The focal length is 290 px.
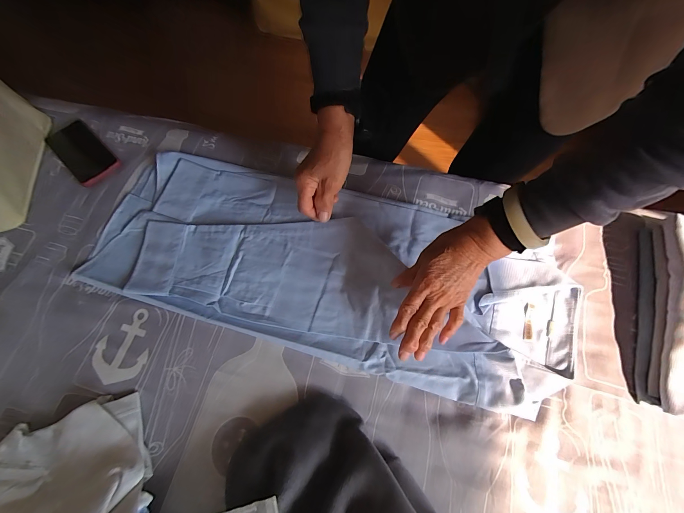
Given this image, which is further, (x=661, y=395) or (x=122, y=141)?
(x=122, y=141)

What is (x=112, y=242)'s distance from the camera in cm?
49.9

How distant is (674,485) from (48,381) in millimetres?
829

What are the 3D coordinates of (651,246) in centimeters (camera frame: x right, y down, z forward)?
(48.5, -1.5, 46.2)

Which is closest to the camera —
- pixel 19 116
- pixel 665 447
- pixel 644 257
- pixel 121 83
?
pixel 665 447

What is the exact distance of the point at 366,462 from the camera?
0.343 meters

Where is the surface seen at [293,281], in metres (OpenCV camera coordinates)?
(-0.076, 0.039, 0.464)

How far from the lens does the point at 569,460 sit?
1.242ft

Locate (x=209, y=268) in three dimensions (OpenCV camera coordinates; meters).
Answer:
(-0.213, 0.019, 0.476)

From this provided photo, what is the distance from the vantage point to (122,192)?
0.530m

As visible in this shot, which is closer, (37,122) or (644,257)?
(644,257)

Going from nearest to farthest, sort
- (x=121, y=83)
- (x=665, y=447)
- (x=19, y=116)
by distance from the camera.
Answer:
1. (x=665, y=447)
2. (x=19, y=116)
3. (x=121, y=83)

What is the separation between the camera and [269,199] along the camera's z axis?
1.737 feet

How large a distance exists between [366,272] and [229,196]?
0.285m

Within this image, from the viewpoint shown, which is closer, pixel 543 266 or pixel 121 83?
pixel 543 266

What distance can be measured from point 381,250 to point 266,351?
0.235 m

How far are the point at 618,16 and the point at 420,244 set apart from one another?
1.081 ft

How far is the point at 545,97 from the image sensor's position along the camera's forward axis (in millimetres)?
383

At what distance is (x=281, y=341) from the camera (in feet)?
1.422

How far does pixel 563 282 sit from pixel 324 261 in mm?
365

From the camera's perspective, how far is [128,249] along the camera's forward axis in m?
0.495

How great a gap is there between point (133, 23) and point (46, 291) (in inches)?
57.64

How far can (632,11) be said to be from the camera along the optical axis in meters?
0.296
